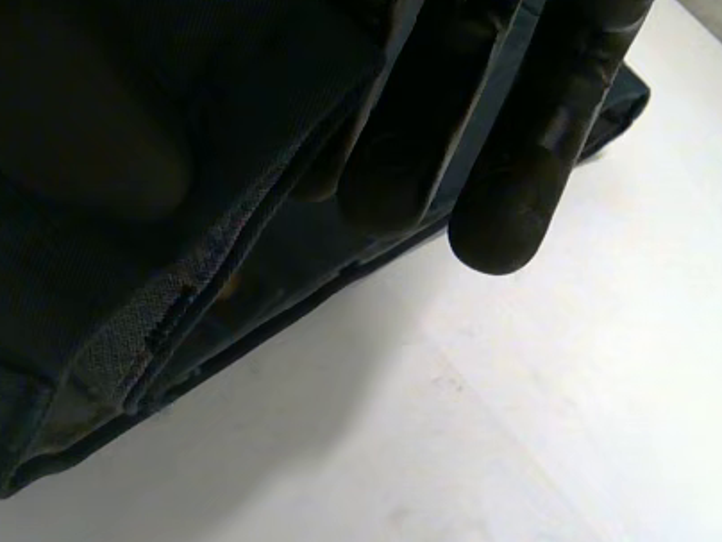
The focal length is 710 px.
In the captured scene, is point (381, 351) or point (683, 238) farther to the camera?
point (683, 238)

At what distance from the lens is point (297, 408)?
0.562ft

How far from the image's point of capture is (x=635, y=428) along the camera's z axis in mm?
241

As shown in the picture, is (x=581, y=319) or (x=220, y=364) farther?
(x=581, y=319)

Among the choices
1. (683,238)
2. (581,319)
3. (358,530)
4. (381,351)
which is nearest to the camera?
(358,530)

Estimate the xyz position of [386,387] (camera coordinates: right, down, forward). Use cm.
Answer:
(0.6, 3.1, 19.2)

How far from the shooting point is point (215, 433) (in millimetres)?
155

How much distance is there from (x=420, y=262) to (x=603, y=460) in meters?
0.08

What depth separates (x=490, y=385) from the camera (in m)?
0.21

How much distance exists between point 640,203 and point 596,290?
85 millimetres

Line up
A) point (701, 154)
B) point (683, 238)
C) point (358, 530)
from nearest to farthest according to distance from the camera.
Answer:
point (358, 530), point (683, 238), point (701, 154)

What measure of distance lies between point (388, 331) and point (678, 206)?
8.62 inches

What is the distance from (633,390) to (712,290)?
10.3 centimetres

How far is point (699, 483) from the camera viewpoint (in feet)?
0.80

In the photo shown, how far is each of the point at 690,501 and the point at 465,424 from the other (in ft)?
0.29

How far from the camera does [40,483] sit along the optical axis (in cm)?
12.8

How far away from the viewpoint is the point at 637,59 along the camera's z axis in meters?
0.46

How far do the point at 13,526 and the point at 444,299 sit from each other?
0.14 metres

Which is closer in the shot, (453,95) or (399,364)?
(453,95)

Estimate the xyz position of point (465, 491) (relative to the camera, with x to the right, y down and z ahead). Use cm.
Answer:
(2.6, 5.6, 18.6)

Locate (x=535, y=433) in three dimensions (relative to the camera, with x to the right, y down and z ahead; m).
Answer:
(0.050, 0.047, 0.213)

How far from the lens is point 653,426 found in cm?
24.7

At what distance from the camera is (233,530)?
14.5 cm
